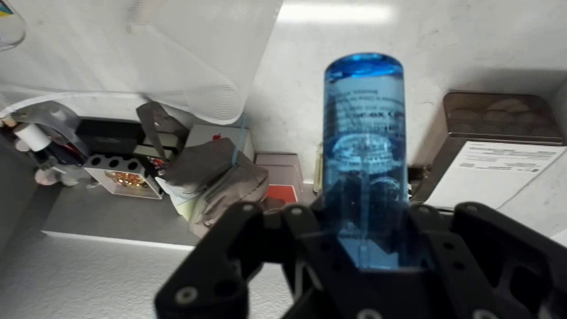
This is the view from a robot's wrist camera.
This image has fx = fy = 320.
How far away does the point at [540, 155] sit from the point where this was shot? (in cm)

~37.8 cm

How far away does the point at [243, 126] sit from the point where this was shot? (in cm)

~50.7 cm

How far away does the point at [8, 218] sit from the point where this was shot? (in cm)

~61.6 cm

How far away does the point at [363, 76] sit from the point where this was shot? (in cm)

~13.6 cm

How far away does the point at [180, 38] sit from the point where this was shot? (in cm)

~39.0 cm

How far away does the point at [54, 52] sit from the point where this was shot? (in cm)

~43.8 cm

